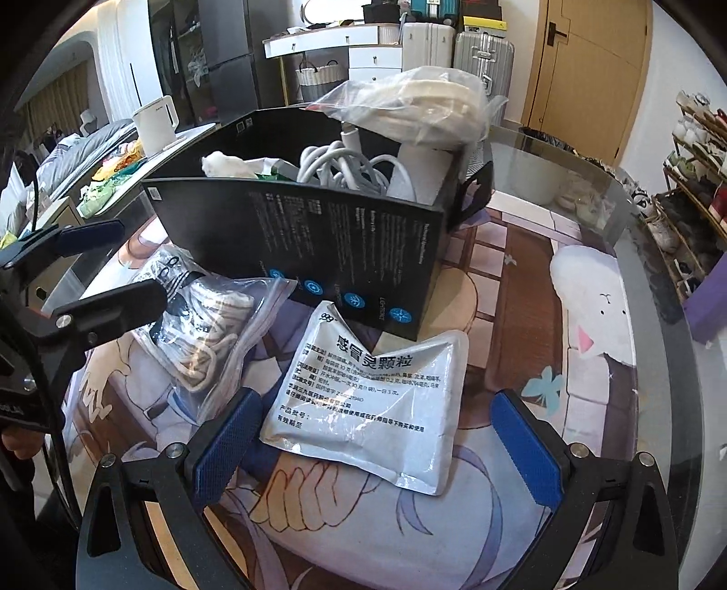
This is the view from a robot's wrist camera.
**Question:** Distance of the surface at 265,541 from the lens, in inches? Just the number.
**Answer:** 3.1

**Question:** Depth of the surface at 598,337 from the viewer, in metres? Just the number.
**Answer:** 0.133

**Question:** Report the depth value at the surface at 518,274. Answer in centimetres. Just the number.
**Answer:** 16.1

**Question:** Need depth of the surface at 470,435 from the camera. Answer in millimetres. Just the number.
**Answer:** 107

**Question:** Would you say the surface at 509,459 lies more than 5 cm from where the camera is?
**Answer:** Yep.

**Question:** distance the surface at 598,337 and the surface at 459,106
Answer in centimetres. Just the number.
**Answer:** 15.2

